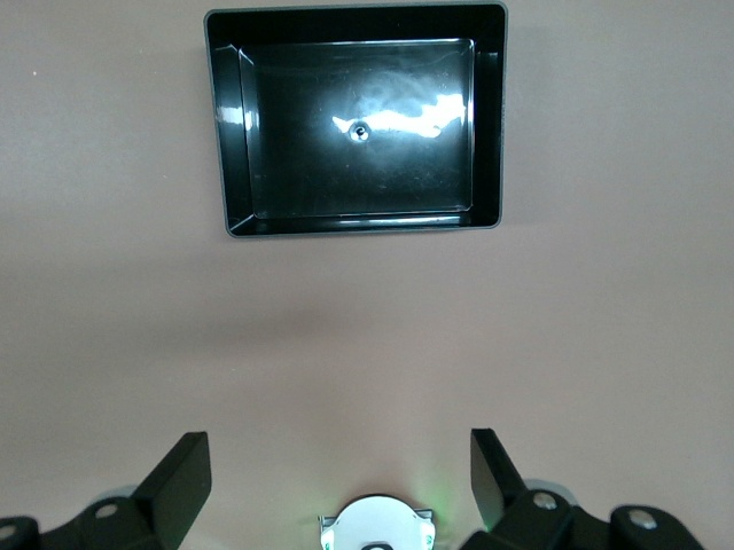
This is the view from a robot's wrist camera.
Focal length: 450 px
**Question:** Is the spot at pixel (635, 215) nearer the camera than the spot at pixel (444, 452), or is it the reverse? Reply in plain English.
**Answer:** It's the spot at pixel (635, 215).

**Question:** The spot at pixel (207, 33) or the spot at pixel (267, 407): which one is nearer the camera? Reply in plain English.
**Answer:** the spot at pixel (207, 33)

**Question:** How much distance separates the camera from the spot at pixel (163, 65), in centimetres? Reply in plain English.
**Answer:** 56.5 cm from the camera.

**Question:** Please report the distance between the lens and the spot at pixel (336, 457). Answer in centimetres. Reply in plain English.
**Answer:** Somewhere near 70.9 cm.

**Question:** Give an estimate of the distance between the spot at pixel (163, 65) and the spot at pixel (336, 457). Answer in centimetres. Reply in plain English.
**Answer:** 61.7 cm or so.

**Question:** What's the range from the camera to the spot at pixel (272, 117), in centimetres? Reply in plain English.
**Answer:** It's roughly 58.3 cm from the lens.

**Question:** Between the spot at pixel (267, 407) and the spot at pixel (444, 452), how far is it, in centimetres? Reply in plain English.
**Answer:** They're about 28.9 cm apart.

